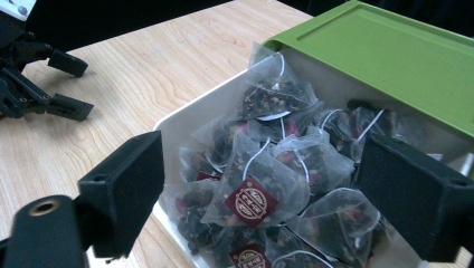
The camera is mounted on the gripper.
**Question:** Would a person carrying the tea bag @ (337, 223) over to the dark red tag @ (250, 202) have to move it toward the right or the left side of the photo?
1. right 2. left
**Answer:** 2

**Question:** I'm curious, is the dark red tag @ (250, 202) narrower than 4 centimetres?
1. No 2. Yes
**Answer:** 2

